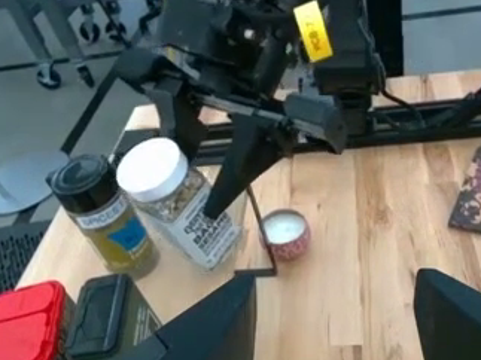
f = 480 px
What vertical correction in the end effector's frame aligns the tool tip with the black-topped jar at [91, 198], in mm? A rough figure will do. down by 52
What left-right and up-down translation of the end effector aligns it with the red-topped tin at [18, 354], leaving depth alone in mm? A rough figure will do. left by 170, down by 115
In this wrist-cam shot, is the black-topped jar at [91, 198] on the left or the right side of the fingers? left
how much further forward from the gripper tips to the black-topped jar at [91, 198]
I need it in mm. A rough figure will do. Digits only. 230
